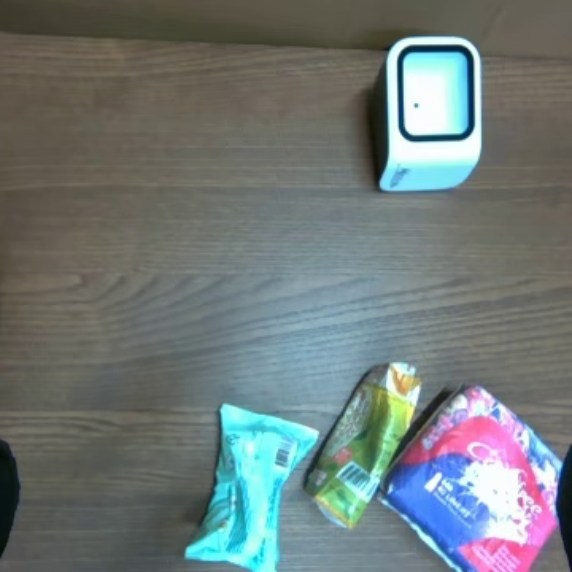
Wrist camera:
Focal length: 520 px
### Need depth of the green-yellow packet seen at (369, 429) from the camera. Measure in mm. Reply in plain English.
The green-yellow packet seen at (369, 429) has a depth from the camera of 423mm.

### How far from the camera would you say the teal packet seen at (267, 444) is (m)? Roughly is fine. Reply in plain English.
The camera sees the teal packet seen at (267, 444) at a depth of 0.43m.

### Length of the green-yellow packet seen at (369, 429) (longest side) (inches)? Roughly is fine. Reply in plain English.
Taking its longest dimension, the green-yellow packet seen at (369, 429) measures about 5in.

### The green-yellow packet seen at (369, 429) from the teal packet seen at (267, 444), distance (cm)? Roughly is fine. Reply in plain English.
The direct distance between the green-yellow packet seen at (369, 429) and the teal packet seen at (267, 444) works out to 9cm.

